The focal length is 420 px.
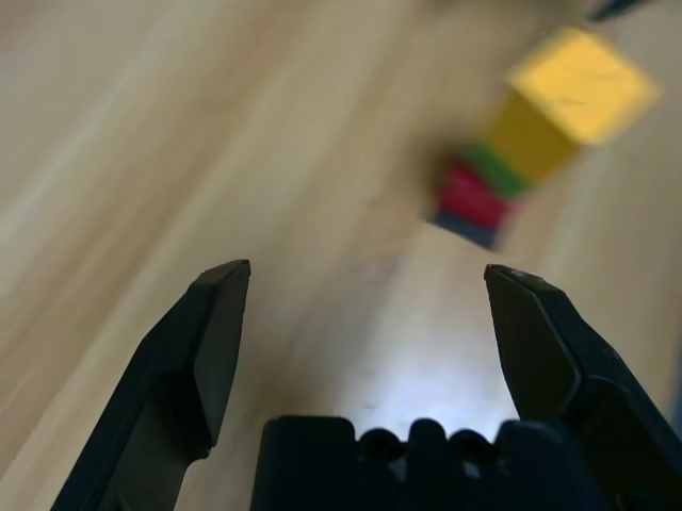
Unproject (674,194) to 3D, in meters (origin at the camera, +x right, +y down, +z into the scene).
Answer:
(0.219, -0.043, 0.272)

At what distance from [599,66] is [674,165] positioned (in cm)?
18.1

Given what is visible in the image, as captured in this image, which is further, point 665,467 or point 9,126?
point 9,126

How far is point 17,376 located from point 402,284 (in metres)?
0.220

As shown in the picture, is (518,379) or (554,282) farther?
(554,282)

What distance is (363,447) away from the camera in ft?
0.208

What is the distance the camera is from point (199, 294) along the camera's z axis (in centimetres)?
9.3

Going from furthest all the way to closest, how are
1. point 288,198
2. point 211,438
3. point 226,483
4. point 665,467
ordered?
point 288,198
point 226,483
point 211,438
point 665,467

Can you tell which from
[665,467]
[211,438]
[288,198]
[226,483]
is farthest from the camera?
[288,198]

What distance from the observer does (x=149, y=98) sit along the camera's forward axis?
0.272m

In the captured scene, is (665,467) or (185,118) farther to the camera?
(185,118)

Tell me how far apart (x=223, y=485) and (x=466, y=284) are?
17.5cm

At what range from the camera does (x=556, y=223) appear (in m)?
0.264

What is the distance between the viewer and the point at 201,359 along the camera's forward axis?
0.080m

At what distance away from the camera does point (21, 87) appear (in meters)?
0.270

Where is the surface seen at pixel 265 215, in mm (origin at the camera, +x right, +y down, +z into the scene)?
(-46, -27, 257)

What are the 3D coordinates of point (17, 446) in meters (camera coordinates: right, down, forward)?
(-0.169, 0.098, 0.218)

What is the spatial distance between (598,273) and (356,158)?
167 mm

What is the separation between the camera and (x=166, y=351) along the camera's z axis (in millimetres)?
78

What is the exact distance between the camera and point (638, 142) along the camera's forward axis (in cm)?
28.1

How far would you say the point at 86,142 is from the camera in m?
0.263

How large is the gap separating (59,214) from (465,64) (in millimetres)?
282

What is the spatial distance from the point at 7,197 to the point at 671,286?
411mm
